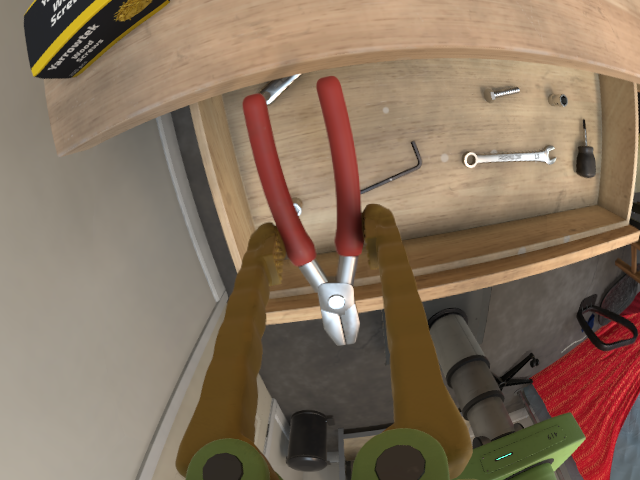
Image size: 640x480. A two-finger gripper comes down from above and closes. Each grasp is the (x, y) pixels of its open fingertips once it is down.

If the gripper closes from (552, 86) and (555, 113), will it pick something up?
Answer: Yes

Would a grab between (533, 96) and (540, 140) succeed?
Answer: No

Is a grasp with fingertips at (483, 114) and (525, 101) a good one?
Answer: No

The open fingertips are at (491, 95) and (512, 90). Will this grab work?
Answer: No

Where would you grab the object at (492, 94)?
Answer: [[498, 81], [505, 104]]

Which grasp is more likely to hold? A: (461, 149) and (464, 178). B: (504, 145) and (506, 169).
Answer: B

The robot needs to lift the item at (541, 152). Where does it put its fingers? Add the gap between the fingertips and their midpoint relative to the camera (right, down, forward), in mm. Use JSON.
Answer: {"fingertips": [[511, 143], [513, 170]], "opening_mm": 39, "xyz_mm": [270, -116, 330]}

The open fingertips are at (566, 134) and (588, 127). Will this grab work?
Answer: No

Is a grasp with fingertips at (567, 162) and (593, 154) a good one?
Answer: Yes

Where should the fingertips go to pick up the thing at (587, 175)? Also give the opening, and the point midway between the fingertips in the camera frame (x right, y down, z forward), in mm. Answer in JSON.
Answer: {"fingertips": [[572, 180], [591, 143]], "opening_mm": 76, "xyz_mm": [422, -126, 316]}

